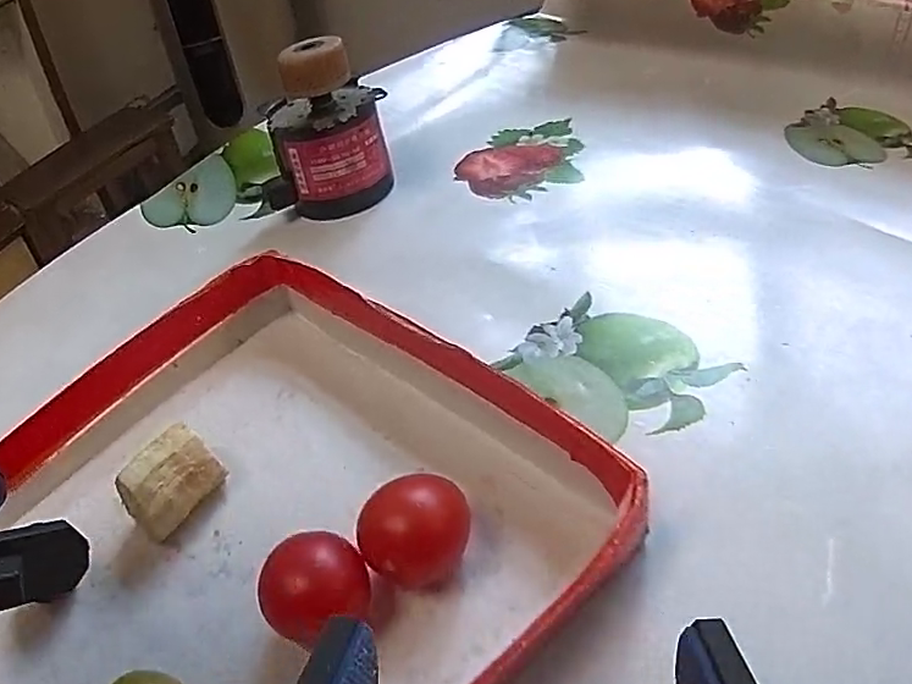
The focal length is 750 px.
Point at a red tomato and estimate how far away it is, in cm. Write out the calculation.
Position in the image: (416, 524)
Opposite edges: (389, 579), (441, 476)
Size in the image = √((441 - 389)² + (579 - 476)²) = 115 px
Physical size ≈ 3.2 cm
Depth = focal length × physical size / size in the image = 750 × 3.2 / 115 = 20.9 cm
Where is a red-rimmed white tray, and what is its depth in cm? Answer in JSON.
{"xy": [315, 391], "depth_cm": 28.0}
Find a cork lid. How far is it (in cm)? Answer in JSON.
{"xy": [315, 66], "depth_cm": 31.4}
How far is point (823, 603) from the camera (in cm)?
20.1
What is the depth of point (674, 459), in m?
0.24
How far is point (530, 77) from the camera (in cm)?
46.1
